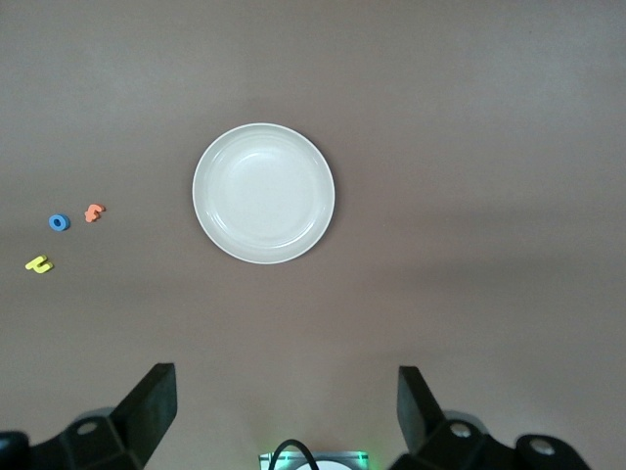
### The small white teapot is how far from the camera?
I don't see a small white teapot.

### Locate the beige plate and estimate the distance from the camera (millimeters).
(265, 192), 546 millimeters

